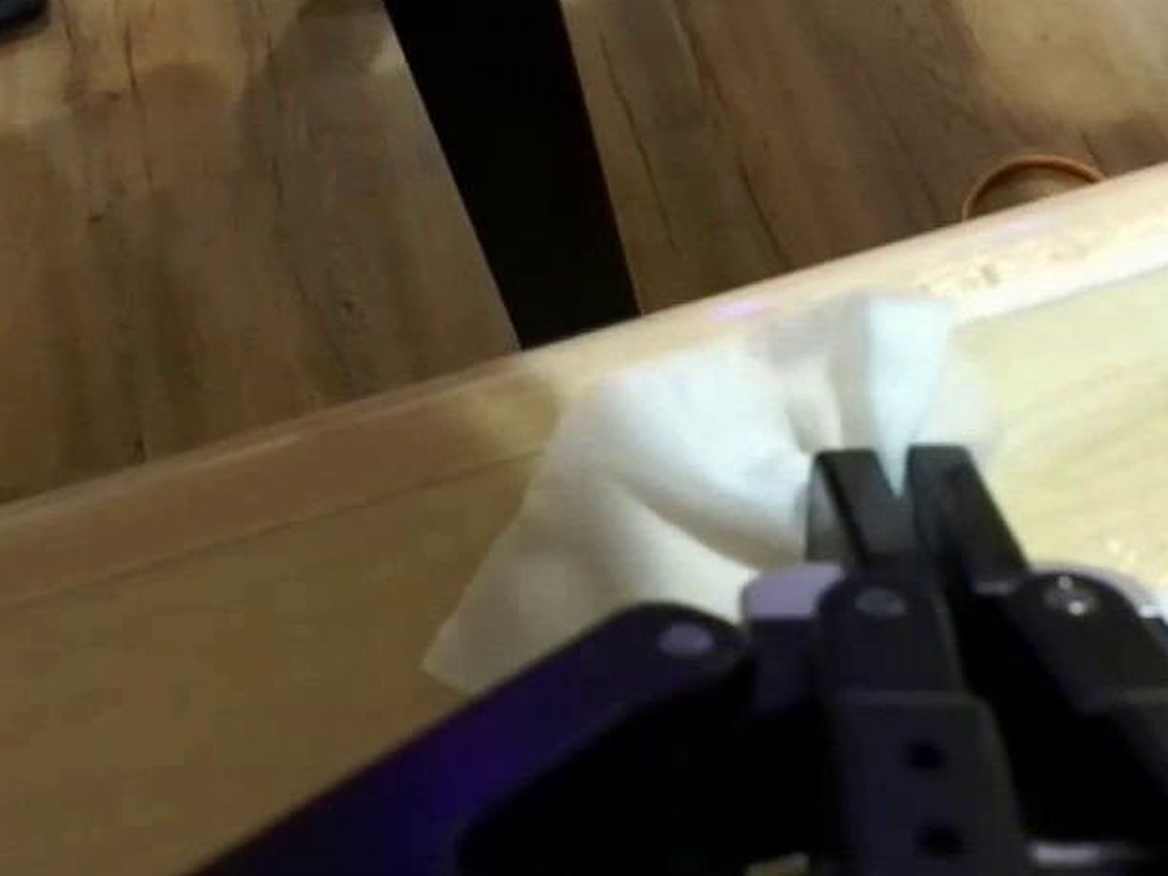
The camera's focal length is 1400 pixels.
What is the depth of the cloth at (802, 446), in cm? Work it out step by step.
Real span ≈ 6.9 cm
Edge pixels: (482, 566), (982, 379)
Span in pixels = sqrt((982 - 482)^2 + (566 - 379)^2) = 534 px
Depth = focal length * real span / span in pixels = 1400 * 6.9 / 534 = 18.1 cm
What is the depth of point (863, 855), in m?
0.087
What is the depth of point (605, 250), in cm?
82.2
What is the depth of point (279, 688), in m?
0.180
